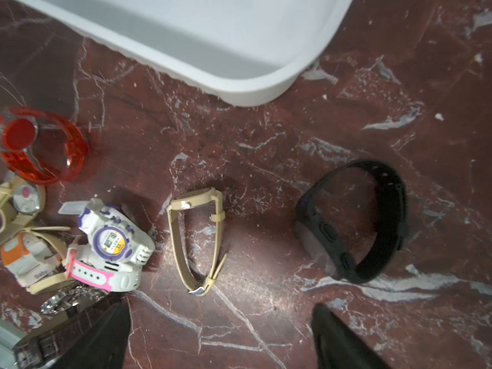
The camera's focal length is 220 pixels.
In gripper-forward terms, how far away is the beige watch at column 27, row 195 from the tips? -> Around 0.128 m to go.
do i go right to grab the beige watch at column 27, row 195? Reply YES or NO. -> NO
